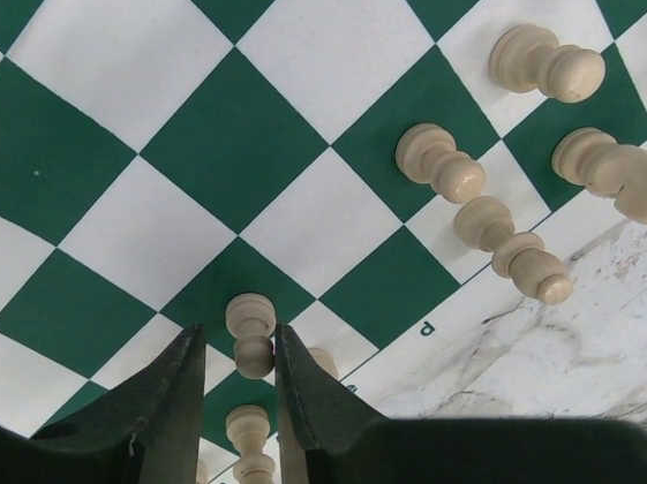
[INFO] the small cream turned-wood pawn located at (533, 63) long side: 3 centimeters
